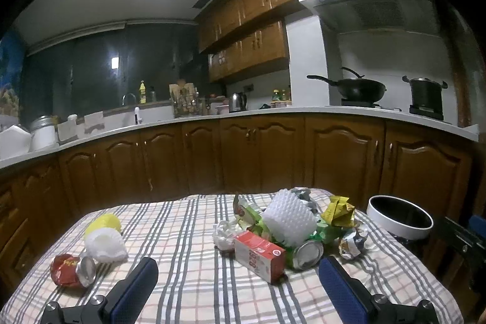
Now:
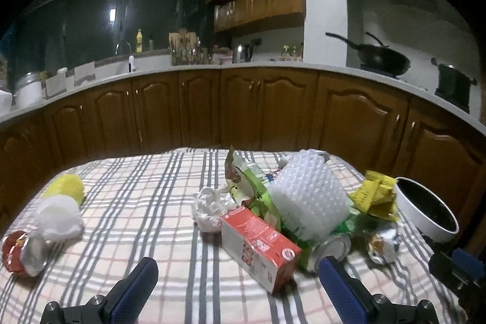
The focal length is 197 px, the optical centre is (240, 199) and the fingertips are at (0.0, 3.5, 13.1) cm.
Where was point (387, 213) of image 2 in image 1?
[347, 222]
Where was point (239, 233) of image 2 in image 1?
[246, 245]
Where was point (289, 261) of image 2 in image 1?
[277, 257]
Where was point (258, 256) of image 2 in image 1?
[259, 257]
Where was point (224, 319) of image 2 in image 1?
[240, 300]
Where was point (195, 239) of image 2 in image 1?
[216, 256]
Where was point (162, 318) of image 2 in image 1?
[198, 304]
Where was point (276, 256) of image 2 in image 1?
[269, 254]
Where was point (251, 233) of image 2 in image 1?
[253, 244]
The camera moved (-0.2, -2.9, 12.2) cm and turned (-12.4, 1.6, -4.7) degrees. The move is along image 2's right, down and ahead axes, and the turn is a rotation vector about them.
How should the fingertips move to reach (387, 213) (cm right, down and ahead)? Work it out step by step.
In image 1: (347, 222)
Lens distortion: too large to triangulate
Depth by eye ≈ 19.7 cm
Right of the camera ≈ 18.6 cm
Down from the camera ≈ 1.7 cm
From the fingertips = (right, down, depth) − fingertips = (18.6, 1.7, 19.7) − (0.0, 3.5, 13.1) = (18.6, -1.8, 6.6) cm
Would the fingertips close on that exact spot? no
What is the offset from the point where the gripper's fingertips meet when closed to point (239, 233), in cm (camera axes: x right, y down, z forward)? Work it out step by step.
In image 1: (246, 245)
Lens distortion: small
With the camera's turn undone = (246, 245) rotated by (12.4, -1.6, 4.7) degrees = (238, 202)
Parallax in y = 202 − 233 = -31 px
Pixels from centre = 202 − 199 = 3 px
Depth = (focal length × move down − pixels from centre × move ahead) / parallax = (197 × (-2.9) − 3 × 12.2) / (-31) = (-571.3 − 36.6) / (-31) = -607.9 / (-31) = 19.6 cm
Right of the camera = (x − centre x) × depth / focal length = (239 − 240) × 19.6 / 197 = -0.1 cm
Down from the camera = (y − centre y) × depth / focal length = (233 − 199) × 19.6 / 197 = 3.4 cm
From the fingertips = (right, down, depth) − fingertips = (-0.1, 3.4, 19.6) − (0.0, 3.5, 13.1) = (-0.1, -0.1, 6.5) cm
Would the fingertips close on that exact spot? no
